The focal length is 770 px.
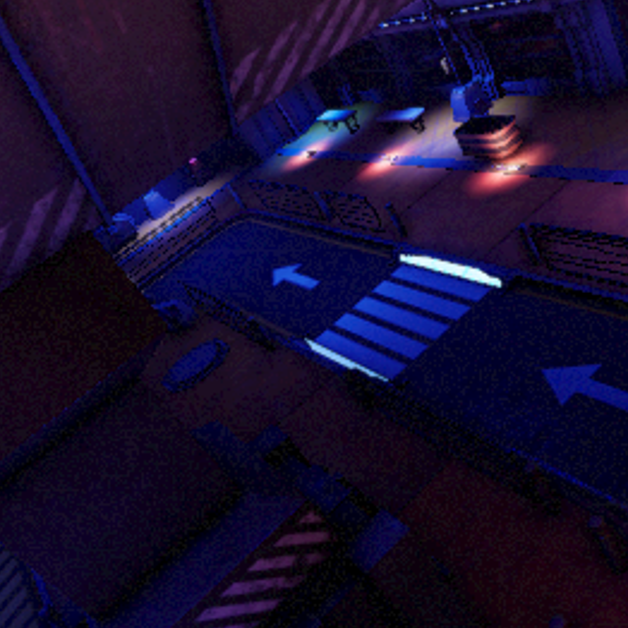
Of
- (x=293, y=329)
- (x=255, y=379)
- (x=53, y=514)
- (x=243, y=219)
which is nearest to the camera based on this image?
(x=53, y=514)

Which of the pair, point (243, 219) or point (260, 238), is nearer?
point (260, 238)

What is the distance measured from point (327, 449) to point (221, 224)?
17.2 m

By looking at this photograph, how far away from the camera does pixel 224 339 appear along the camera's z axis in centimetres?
2265

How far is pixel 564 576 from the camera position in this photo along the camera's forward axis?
405 inches

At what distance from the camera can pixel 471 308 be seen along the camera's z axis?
17.4 m

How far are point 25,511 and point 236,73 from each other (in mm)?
4620

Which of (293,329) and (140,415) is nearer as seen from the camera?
(140,415)

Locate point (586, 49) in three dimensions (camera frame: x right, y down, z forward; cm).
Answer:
(797, -764, 2180)

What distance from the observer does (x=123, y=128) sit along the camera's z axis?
6.55m

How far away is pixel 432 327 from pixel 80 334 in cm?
1145

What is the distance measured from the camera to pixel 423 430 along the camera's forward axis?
14571 millimetres

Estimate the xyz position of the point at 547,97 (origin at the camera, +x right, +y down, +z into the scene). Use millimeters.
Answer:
(7687, -6994, 24492)

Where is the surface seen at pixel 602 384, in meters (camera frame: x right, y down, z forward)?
(5.23, 1.28, 13.15)

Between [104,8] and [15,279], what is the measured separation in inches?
99.2

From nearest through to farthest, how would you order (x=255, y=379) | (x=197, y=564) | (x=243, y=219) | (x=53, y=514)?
(x=53, y=514), (x=197, y=564), (x=255, y=379), (x=243, y=219)

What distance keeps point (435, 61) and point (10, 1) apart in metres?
26.0

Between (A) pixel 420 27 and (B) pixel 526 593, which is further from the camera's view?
(A) pixel 420 27

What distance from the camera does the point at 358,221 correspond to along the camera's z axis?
80.1ft

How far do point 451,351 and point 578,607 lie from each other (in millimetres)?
7423

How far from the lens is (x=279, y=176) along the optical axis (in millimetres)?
32514

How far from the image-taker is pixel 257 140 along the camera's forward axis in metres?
35.1

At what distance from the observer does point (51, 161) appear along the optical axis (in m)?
6.27
